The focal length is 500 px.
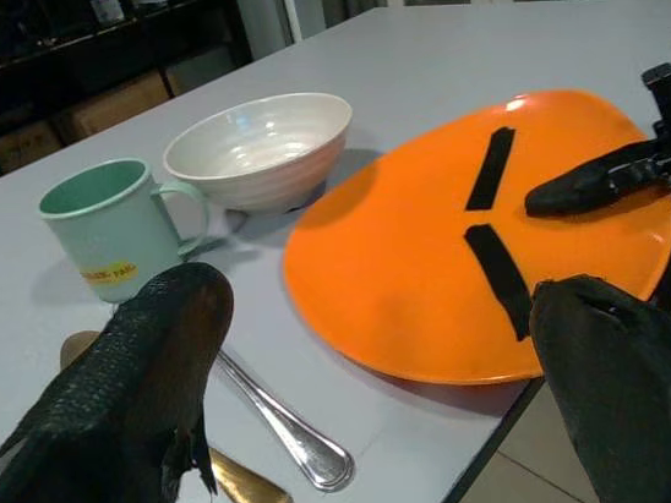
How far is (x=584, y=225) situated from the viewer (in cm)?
27.5

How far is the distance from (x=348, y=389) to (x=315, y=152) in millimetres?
185

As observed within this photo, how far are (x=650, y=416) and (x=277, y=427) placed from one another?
0.216m

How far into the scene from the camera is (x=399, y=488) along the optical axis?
0.219 meters

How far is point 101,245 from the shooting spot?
34.5cm

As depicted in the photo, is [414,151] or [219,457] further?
[414,151]

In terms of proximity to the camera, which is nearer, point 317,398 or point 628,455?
point 628,455

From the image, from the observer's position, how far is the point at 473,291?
279 millimetres

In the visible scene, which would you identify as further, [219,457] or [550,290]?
[219,457]

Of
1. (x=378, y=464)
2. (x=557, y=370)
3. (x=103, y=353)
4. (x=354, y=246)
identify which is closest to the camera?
(x=103, y=353)

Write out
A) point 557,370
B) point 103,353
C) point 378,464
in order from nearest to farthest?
point 103,353
point 557,370
point 378,464

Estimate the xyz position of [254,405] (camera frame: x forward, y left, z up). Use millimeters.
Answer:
(271, 44, -84)

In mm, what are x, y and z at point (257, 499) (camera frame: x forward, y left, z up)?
(228, 36, -114)

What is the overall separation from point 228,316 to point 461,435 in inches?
6.67

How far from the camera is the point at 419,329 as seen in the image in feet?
0.888

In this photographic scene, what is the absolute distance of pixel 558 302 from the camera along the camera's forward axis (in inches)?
3.54

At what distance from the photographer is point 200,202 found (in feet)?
1.208

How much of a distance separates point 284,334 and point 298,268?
0.156 feet

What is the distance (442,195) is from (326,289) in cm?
11.4

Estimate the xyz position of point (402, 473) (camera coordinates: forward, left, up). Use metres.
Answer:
(0.224, -0.030, -0.100)

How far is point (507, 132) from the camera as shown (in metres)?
0.368

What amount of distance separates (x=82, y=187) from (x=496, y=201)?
30.4cm

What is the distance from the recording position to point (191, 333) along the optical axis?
80 millimetres
